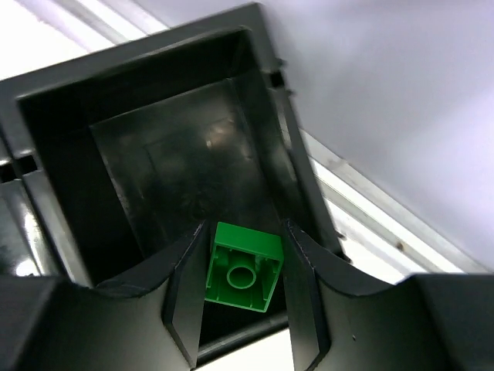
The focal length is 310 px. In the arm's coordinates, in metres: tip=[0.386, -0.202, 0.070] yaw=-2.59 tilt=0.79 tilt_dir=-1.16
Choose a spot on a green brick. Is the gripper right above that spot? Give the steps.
Green brick: pixel (245, 263)
Going straight down, the gripper lands at: (244, 226)
Offset right in the image ≈ -0.002 m
Offset up in the image ≈ -0.013 m
Image right, in the arm's axes = (cos(yaw), sin(yaw)) = (cos(-2.59), sin(-2.59)) = (-0.852, -0.524)
Image up, in the arm's axes = (-sin(yaw), cos(yaw)) = (0.524, -0.852)
Move = offset right × image right + offset up × image up = -0.002 × (-0.852, -0.524) + (-0.013) × (0.524, -0.852) = (-0.005, 0.012) m
Target = tip + move = (0.386, -0.202) + (-0.005, 0.012) = (0.381, -0.190) m
Length of the move = √((-0.005)² + 0.012²) = 0.013 m
Lined up (within 0.02 m)? 0.013 < 0.02, so yes
